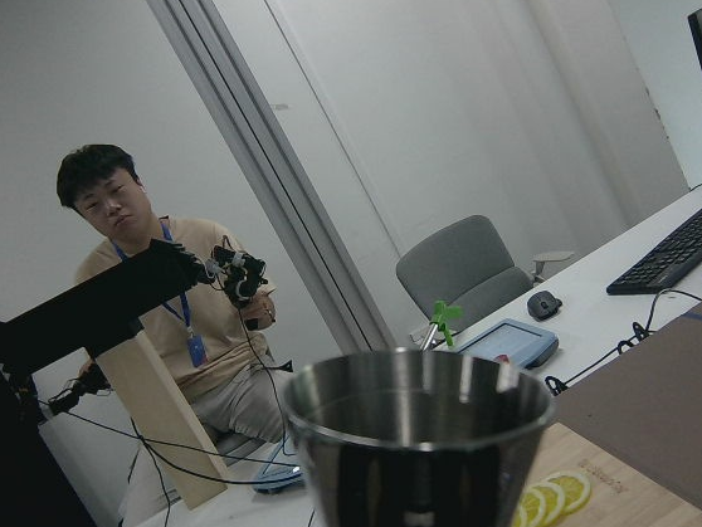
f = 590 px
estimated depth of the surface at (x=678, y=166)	220.3 centimeters
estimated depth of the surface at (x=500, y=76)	281.3 centimeters
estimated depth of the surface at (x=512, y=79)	274.1 centimeters
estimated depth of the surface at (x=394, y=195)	270.6 centimeters
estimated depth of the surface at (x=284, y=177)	64.9 centimeters
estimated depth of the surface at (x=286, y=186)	64.9 centimeters
